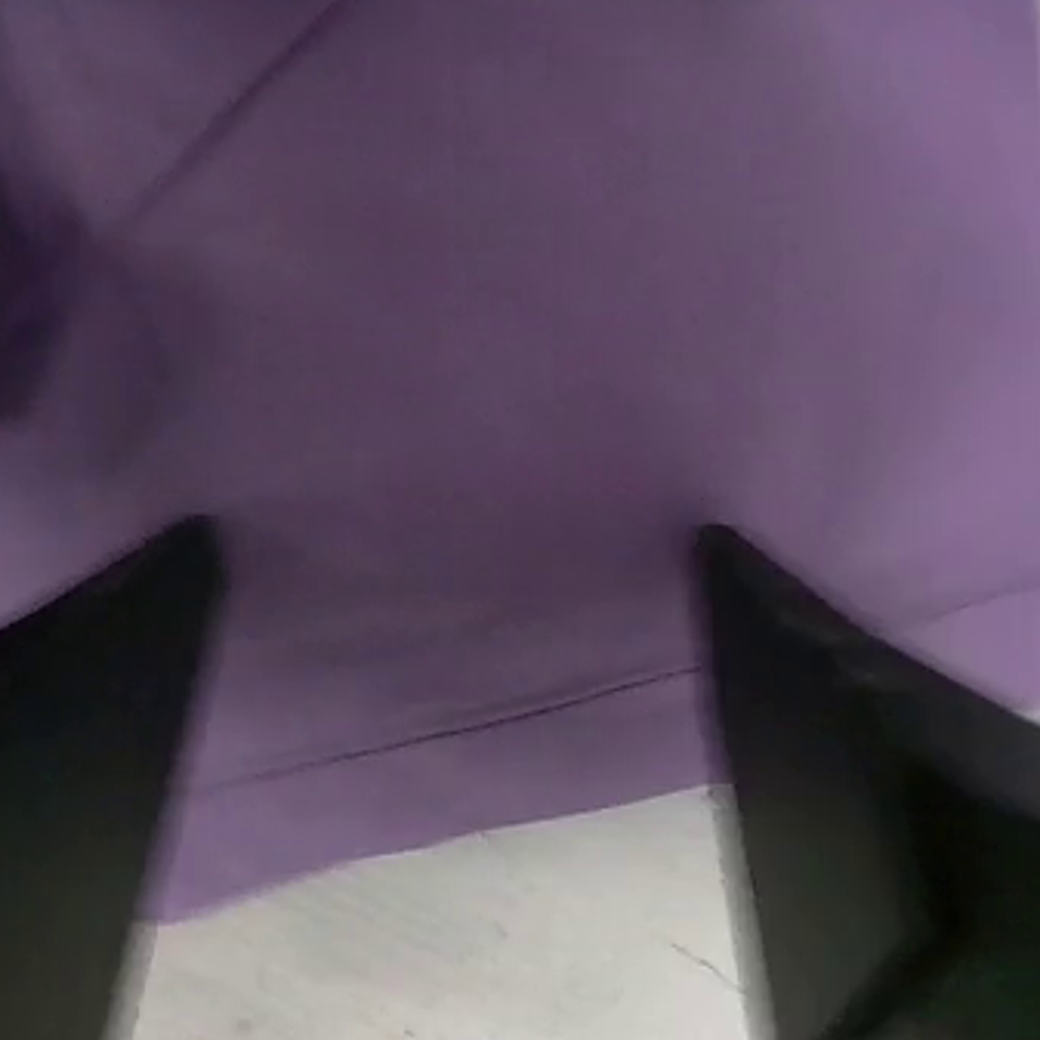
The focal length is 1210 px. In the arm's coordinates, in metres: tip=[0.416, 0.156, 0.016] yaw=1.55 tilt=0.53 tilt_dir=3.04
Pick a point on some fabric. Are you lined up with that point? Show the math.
Fabric: pixel (418, 121)
Spot straight below the gripper: (452, 554)
Gap right in the picture ≈ -0.003 m
Gap up in the picture ≈ 0.053 m
Picture right, in the arm's axes = (cos(yaw), sin(yaw)) = (cos(1.55), sin(1.55)) = (0.021, 1.000)
Picture up, in the arm's axes = (-sin(yaw), cos(yaw)) = (-1.000, 0.021)
Move = gap right × picture right + gap up × picture up = -0.003 × (0.021, 1.000) + 0.053 × (-1.000, 0.021) = (-0.053, -0.002) m
New position = tip + move = (0.416, 0.156) + (-0.053, -0.002) = (0.363, 0.154) m
Distance to move = √((-0.053)² + (-0.002)²) = 0.053 m
Lined up (within 0.02 m)? 0.053 ≥ 0.02, so no
